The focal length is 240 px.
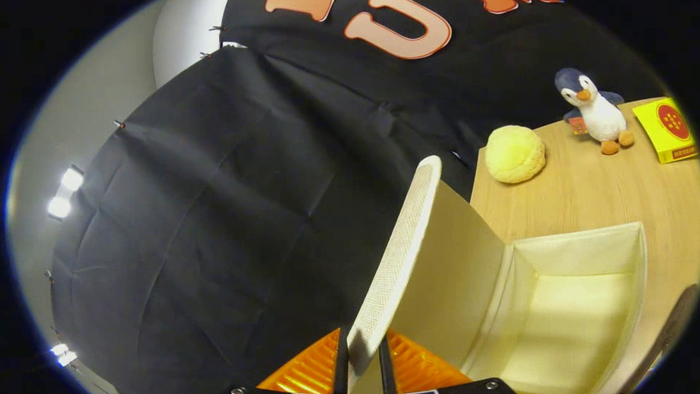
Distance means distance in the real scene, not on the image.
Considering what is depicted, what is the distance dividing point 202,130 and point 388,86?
71.5 centimetres

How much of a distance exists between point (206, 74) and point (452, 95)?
3.231ft

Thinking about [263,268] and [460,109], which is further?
[460,109]

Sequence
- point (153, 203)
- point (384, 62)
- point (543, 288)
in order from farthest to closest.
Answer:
point (384, 62) > point (153, 203) > point (543, 288)

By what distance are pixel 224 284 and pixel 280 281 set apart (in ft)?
0.612

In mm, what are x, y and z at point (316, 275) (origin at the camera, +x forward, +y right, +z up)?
(739, -112, -288)

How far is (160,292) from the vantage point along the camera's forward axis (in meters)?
0.556

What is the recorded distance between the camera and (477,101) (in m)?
0.709

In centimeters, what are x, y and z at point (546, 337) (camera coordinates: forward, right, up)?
(22.0, 31.8, -23.8)

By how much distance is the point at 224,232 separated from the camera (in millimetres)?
685

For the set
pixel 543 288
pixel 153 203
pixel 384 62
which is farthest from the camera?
pixel 384 62

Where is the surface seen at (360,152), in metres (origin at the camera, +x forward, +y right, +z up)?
(0.903, 0.038, 0.195)

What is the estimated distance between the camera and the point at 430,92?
79.7 cm

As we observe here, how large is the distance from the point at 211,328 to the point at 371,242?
0.661m

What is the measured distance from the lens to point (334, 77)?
90.0cm

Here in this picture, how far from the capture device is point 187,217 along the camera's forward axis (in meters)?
0.655

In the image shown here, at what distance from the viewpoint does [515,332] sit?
25.5cm

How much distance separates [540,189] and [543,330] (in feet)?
1.198

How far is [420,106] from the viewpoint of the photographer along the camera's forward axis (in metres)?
0.877

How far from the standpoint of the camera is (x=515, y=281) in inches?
10.07

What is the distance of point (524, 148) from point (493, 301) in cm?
40.9
